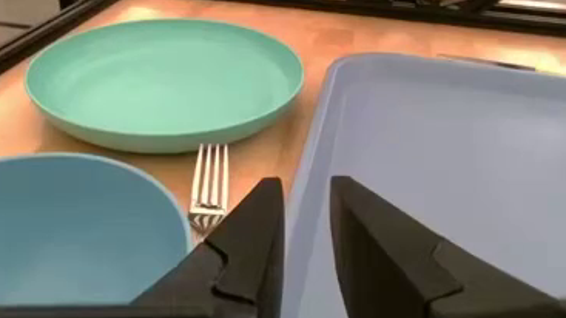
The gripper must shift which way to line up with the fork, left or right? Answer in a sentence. The fork is positioned to the gripper's left.
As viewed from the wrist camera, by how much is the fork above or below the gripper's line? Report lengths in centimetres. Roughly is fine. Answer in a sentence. From the hand camera's perspective, the fork is offset from the gripper centerline by 13 cm down.
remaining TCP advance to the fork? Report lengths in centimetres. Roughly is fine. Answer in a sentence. Along the gripper's pointing direction, the fork lies ahead of the fingertips by 22 cm.
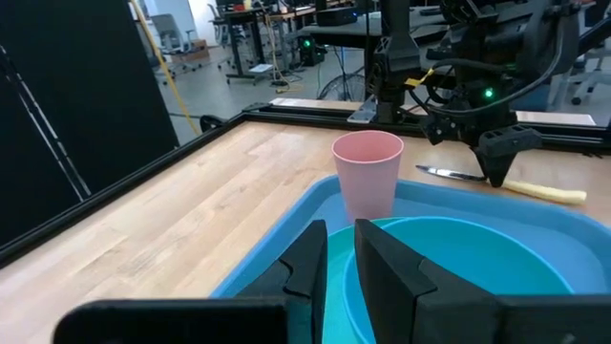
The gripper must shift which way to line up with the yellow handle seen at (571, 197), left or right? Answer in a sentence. The yellow handle seen at (571, 197) is positioned to the gripper's right.
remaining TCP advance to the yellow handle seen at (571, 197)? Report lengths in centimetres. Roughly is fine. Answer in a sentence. Along the gripper's pointing direction, the yellow handle seen at (571, 197) lies ahead of the fingertips by 26 cm.
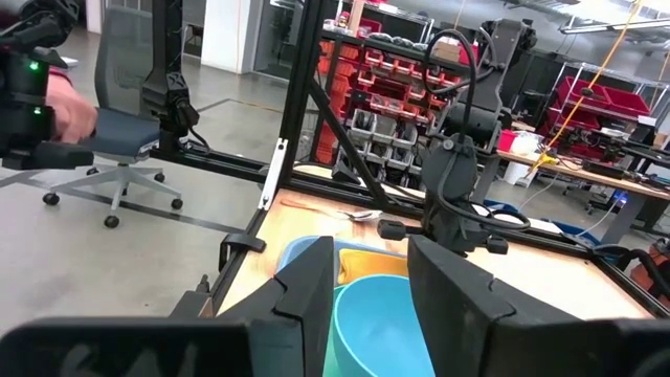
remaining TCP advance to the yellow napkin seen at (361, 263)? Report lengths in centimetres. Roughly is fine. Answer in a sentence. Along the gripper's pointing direction, the yellow napkin lies ahead of the fingertips by 34 cm.
